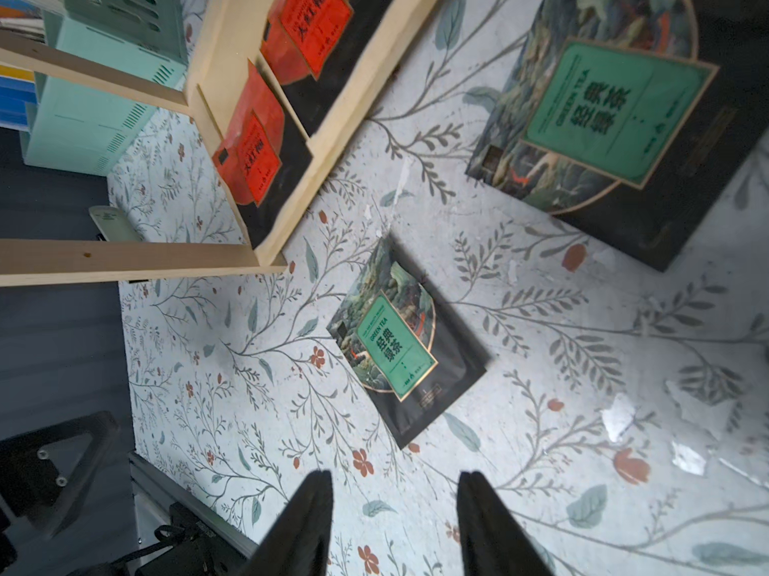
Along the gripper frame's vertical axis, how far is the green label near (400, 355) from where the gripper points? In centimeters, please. 2.6 down
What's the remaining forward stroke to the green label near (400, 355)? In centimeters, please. 9.5
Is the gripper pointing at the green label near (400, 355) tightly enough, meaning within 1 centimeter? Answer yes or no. No.
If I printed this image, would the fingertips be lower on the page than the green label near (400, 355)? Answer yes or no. Yes.
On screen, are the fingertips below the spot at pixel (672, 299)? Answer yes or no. Yes.
